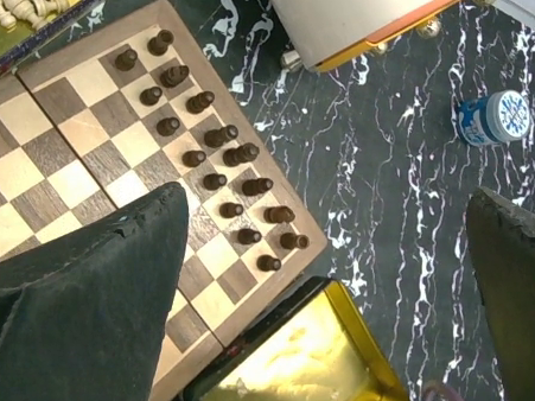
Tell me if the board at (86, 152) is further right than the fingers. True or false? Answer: False.
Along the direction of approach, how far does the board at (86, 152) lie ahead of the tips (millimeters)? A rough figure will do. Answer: 173 mm.
